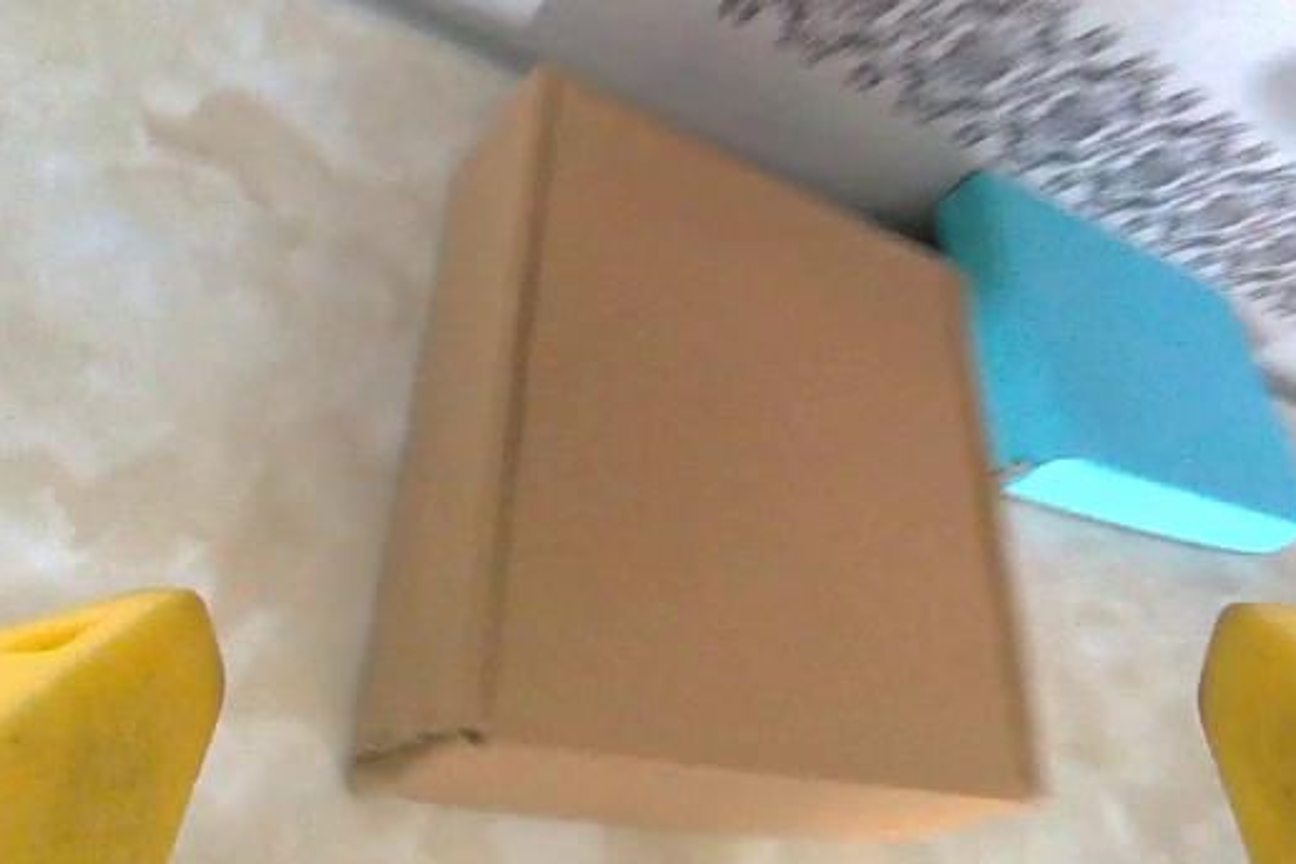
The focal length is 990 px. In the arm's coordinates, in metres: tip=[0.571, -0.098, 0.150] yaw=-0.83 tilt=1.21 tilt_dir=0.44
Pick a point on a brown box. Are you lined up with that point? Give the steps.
Brown box: pixel (694, 594)
Going straight down, the gripper lands at: (248, 827)
Offset right in the image ≈ 0.060 m
Offset up in the image ≈ 0.042 m
Image right, in the arm's axes = (cos(yaw), sin(yaw)) = (cos(-0.83), sin(-0.83)) = (0.675, -0.738)
Image up, in the arm's axes = (-sin(yaw), cos(yaw)) = (0.738, 0.675)
Move = offset right × image right + offset up × image up = 0.060 × (0.675, -0.738) + 0.042 × (0.738, 0.675) = (0.071, -0.016) m
Goal = tip + move = (0.571, -0.098) + (0.071, -0.016) = (0.642, -0.114) m
Length of the move = √(0.071² + (-0.016)²) = 0.073 m
Lined up (within 0.02 m)? 0.073 ≥ 0.02, so no
